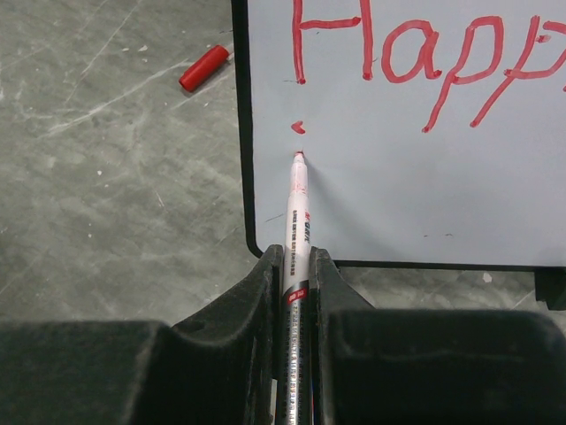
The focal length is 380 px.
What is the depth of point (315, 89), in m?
0.164
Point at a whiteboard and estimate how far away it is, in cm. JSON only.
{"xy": [533, 185], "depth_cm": 20.4}
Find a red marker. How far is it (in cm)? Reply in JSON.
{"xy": [213, 59], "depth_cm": 28.7}
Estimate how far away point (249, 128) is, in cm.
17.7
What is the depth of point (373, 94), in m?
0.166
